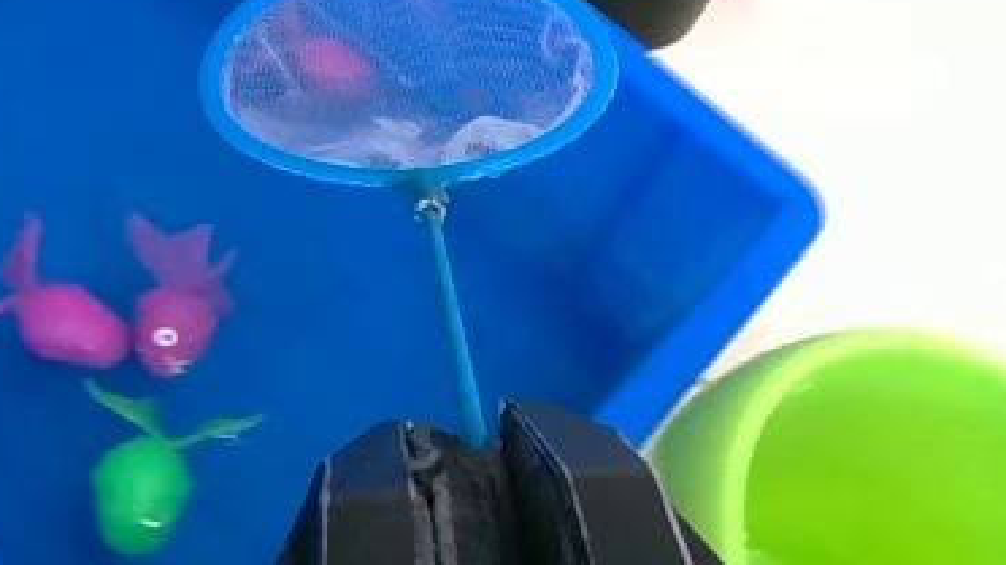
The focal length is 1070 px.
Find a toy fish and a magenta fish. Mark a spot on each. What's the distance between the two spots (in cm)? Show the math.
Toy fish: at (63, 323), depth ~ 22.9 cm
Magenta fish: at (179, 312), depth ~ 24.1 cm
Difference in the image plane ~ 2.3 cm
Depth difference = 24.1 - 22.9 = 1.2 cm
Distance = sqrt(difference in the image plane**2 + depth difference**2) = sqrt(2.3**2 + 1.2**2) = 2.6 cm
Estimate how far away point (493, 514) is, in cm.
7.8
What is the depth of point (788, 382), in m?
0.20
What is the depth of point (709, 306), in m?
0.23
